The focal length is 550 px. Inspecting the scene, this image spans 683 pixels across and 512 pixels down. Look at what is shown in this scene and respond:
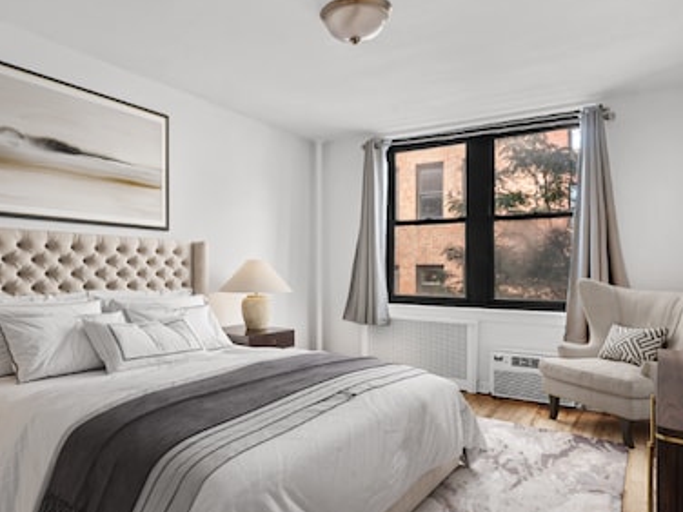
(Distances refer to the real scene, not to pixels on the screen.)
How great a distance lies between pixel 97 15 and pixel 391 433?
2.63m

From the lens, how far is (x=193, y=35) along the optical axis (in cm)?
318

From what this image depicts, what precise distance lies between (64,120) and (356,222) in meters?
3.22

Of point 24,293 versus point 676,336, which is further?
point 676,336

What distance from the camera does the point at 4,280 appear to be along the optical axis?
2.80 meters

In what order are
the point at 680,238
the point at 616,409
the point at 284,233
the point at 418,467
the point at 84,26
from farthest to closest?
1. the point at 284,233
2. the point at 680,238
3. the point at 616,409
4. the point at 84,26
5. the point at 418,467

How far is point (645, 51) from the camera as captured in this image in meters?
3.83

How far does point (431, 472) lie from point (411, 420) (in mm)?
442

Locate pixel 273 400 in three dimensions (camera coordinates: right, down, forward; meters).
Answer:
(-0.28, 0.58, 2.17)

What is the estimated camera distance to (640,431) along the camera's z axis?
418 cm

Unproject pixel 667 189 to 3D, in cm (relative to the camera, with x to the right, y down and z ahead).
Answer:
(242, -50, 467)

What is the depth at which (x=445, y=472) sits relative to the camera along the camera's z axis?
115 inches

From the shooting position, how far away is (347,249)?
230 inches

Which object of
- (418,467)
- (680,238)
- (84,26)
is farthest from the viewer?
(680,238)

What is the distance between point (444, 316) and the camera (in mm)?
5394

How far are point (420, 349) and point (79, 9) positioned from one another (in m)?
4.09

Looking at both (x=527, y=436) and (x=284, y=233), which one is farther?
(x=284, y=233)

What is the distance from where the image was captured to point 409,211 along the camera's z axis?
5683mm

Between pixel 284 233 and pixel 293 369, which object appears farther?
pixel 284 233

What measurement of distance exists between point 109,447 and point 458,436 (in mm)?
1826

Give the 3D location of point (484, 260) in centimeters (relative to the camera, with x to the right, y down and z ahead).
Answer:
(125, 4, 531)

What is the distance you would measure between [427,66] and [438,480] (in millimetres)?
2614

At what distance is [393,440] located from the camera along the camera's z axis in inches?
89.2
